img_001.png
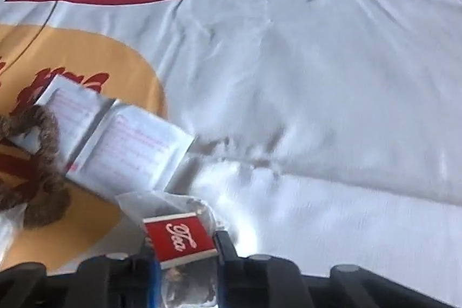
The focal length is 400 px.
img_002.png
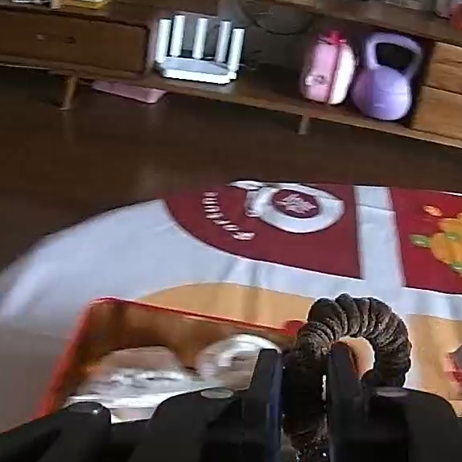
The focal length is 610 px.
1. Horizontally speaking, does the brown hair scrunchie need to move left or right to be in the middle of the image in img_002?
left
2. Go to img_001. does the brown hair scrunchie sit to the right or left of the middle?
left
